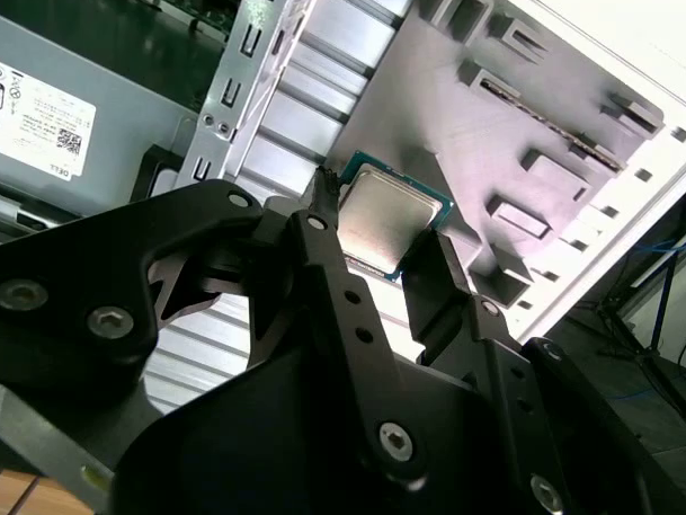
* **the point at (217, 46) vs the cpu at (385, 216) depth delta:** 6.7in
* **the point at (65, 181) depth value:** 8.5in
* **the cpu at (385, 216) / the point at (217, 46) distance:** 9.6in
* **spatial distance the point at (65, 181) to the point at (658, 77):** 16.1in
* **distance from camera to the point at (658, 77):** 13.2in
* **farther from lens, the point at (206, 419) or the point at (220, 70):** The point at (220, 70)
* **Euclidean the point at (430, 373)–the point at (220, 70):** 5.8in
* **front-most of the point at (430, 373), the point at (444, 251):** The point at (430, 373)
